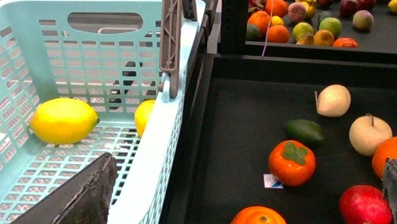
**Question:** How far to the side of the end effector does the pale blue plastic basket at pixel [1, 71] lie, in meters? Return JSON. Use signs: + is right.
**Answer:** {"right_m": -0.290}

**Question:** What's the forward offset of the pale blue plastic basket at pixel [1, 71] from the fingertips along the tool axis, in meters? Return JSON.
**Answer:** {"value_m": 0.312}

